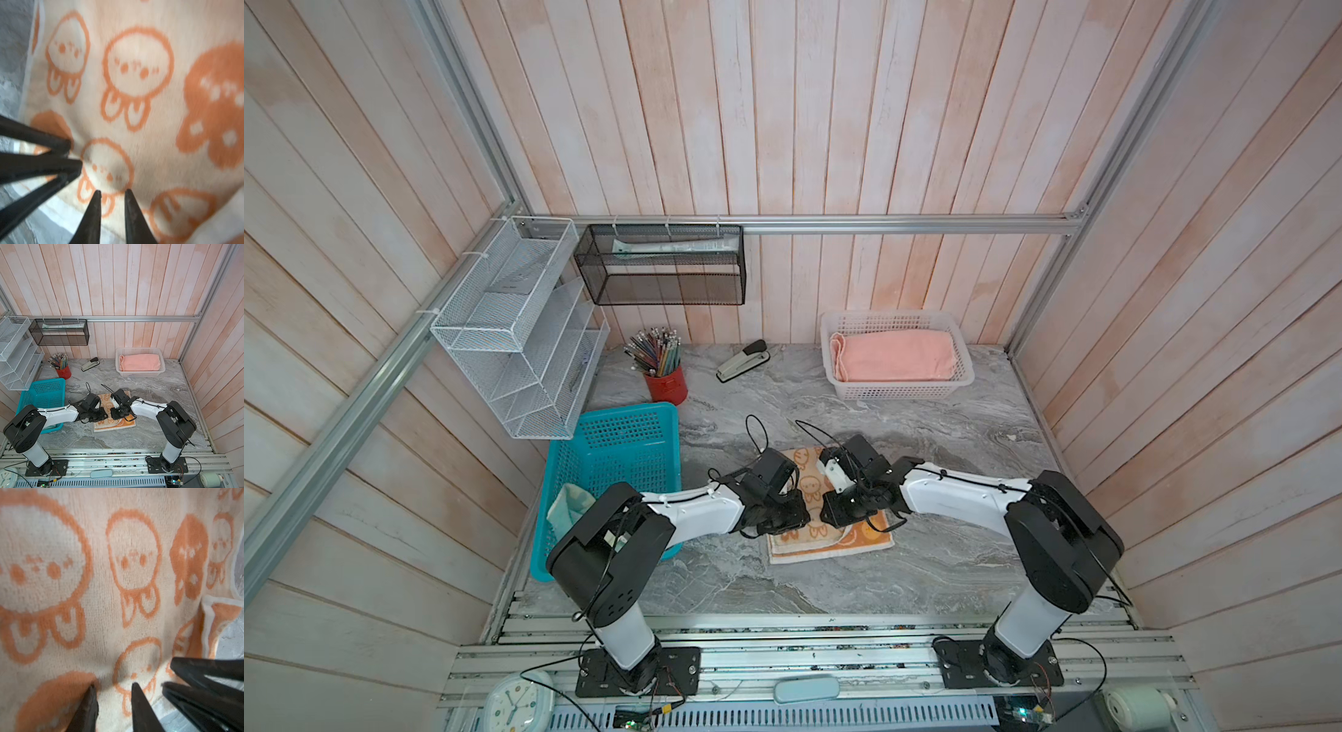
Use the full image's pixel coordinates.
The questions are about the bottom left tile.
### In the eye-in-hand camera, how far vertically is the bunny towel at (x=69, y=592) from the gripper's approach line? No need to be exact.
up by 6 centimeters

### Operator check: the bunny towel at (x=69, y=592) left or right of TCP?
left

